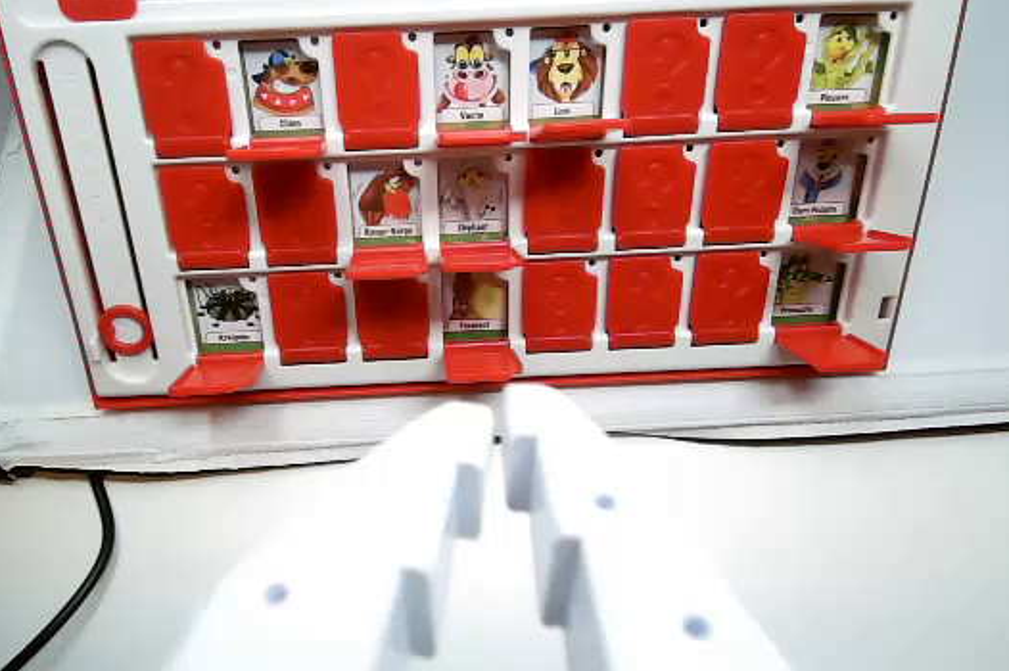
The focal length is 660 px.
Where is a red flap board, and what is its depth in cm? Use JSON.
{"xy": [376, 68], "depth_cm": 22.2}
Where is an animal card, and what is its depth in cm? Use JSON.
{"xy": [282, 77], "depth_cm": 22.5}
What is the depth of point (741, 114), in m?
0.230
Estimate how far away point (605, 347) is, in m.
0.259
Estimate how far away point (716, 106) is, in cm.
22.9
